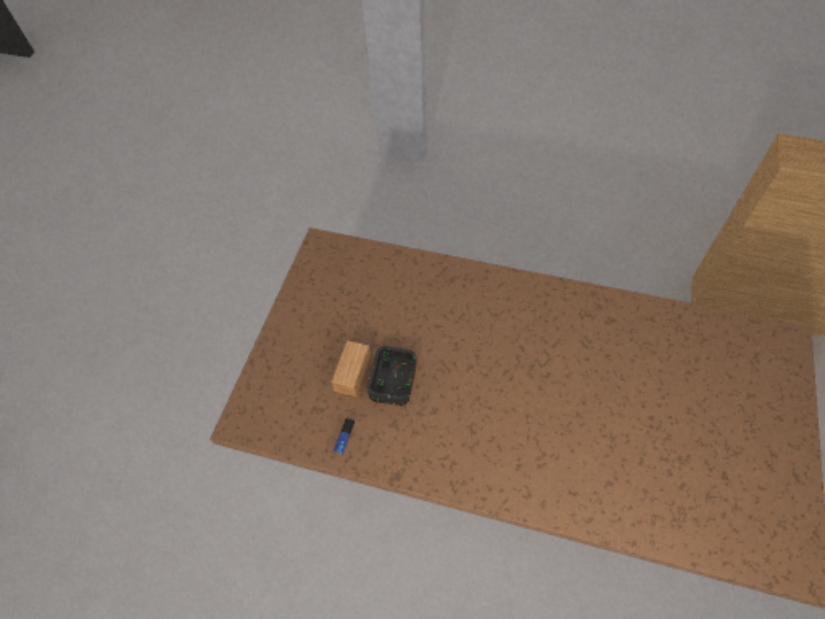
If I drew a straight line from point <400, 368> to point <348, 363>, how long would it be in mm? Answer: 102 mm
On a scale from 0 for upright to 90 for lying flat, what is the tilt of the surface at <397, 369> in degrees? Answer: 90 deg
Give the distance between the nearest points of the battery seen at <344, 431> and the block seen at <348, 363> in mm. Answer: 50 mm
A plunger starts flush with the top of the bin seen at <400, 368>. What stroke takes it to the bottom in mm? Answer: 22 mm
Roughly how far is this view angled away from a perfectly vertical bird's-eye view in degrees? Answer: 33 deg
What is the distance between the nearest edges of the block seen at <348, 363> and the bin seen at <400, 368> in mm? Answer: 14 mm
